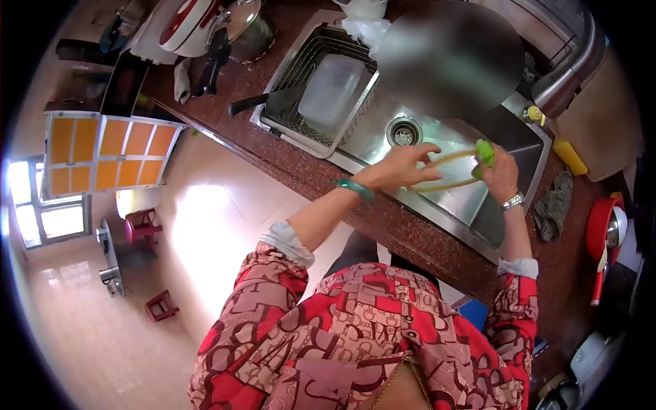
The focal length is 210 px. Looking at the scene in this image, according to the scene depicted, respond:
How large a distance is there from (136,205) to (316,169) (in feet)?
7.842

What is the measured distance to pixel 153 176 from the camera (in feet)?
5.067

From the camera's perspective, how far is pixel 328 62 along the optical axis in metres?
0.448

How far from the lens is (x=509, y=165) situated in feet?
0.833

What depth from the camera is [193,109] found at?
0.580 metres

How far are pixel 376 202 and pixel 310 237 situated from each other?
0.178m

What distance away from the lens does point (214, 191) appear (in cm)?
156.2

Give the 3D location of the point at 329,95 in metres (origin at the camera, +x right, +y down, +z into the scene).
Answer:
(0.000, -0.262, 0.460)

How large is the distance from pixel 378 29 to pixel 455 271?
0.540m

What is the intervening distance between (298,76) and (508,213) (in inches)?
23.48

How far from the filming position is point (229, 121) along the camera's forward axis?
529mm

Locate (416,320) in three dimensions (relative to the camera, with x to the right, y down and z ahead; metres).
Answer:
(0.106, 0.142, 0.213)

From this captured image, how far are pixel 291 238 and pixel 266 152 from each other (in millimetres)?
296

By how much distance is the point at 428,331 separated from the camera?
0.634 ft

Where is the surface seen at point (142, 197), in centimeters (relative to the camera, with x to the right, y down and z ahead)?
(-205.0, -8.0, 162.7)

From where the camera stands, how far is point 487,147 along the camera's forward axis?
0.931 ft

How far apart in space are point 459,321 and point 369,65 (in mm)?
594

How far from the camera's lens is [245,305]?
0.190m
